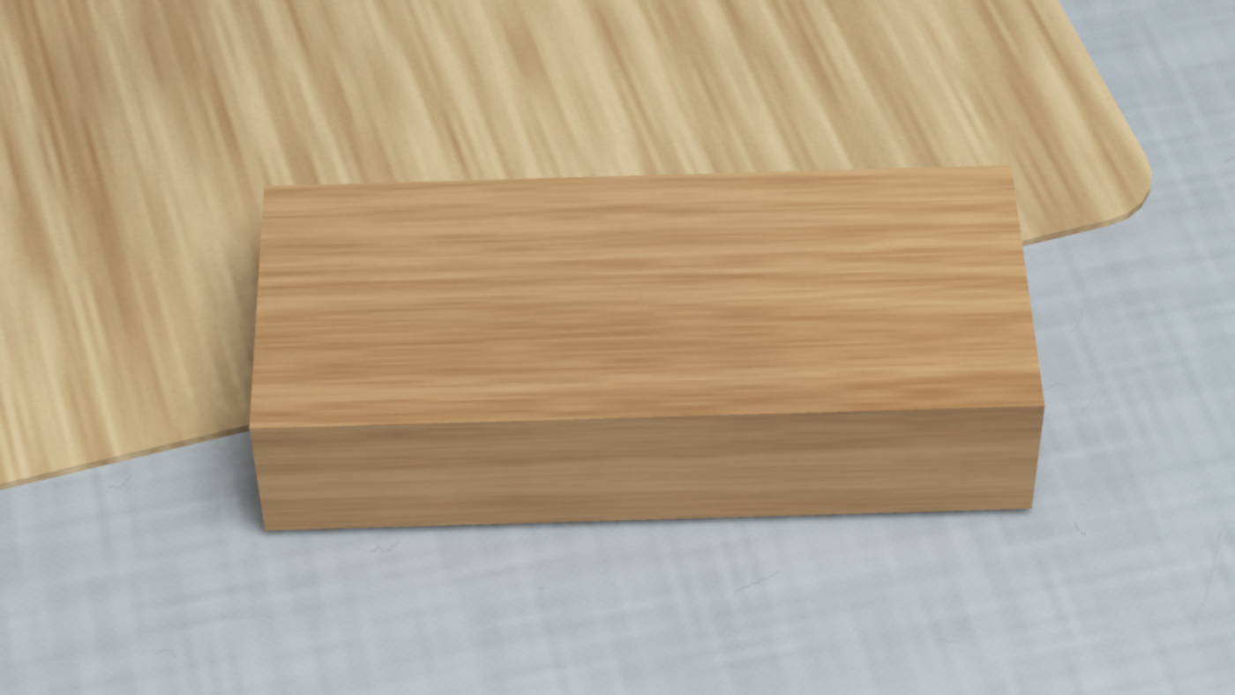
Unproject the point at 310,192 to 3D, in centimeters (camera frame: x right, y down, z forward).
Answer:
(-4.8, -2.4, 51.9)

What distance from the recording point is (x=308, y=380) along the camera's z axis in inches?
19.47

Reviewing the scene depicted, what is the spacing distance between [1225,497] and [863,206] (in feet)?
0.232

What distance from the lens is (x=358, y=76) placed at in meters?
0.571

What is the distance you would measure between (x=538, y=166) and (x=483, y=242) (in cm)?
4.7

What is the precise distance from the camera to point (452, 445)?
1.618ft

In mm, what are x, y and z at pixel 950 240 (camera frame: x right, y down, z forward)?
(51, -16, 511)

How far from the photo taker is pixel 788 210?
0.516 metres

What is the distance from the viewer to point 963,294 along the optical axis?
0.504 m

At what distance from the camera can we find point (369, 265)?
1.671ft

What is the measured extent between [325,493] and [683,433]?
0.179ft

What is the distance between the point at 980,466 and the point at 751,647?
44 millimetres

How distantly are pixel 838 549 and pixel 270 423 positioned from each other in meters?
0.087

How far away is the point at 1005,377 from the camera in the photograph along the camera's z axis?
493mm

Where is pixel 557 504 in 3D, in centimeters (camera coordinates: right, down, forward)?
(-0.9, 2.3, 50.4)

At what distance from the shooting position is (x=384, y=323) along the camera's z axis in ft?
1.646

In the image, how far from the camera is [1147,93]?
1.861ft
